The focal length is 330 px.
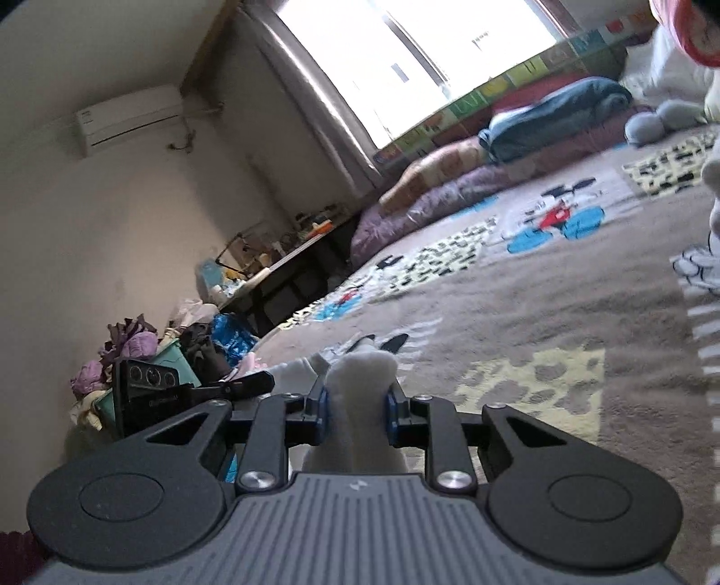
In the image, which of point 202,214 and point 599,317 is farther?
point 202,214

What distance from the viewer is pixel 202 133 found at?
2002 millimetres

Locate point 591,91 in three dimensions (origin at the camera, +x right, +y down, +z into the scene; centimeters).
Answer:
(71.0, -64.4, 67.9)

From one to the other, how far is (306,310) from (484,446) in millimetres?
1089

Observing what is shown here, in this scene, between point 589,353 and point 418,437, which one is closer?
point 418,437

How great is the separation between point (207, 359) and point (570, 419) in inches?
54.78

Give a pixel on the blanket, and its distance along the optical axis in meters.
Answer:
(540, 324), 0.293 meters

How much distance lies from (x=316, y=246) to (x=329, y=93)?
3.216 feet

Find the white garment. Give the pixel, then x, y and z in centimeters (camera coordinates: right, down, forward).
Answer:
(365,374), at (0.3, 2.7, 13.1)

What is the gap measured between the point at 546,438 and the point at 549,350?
0.224 meters

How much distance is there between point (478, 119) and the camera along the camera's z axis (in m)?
1.252

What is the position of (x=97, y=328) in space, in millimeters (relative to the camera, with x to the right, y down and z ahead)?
(-1377, 128, 1404)

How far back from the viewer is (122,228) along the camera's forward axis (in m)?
1.578

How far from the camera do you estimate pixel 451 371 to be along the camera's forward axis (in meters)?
0.327

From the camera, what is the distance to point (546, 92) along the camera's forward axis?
0.939m

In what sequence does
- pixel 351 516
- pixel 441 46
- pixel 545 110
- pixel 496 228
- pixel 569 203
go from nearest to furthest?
pixel 351 516
pixel 569 203
pixel 496 228
pixel 545 110
pixel 441 46

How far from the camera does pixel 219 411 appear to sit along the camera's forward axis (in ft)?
0.260

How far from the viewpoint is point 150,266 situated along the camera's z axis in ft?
5.426

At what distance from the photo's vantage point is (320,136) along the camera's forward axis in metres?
1.606
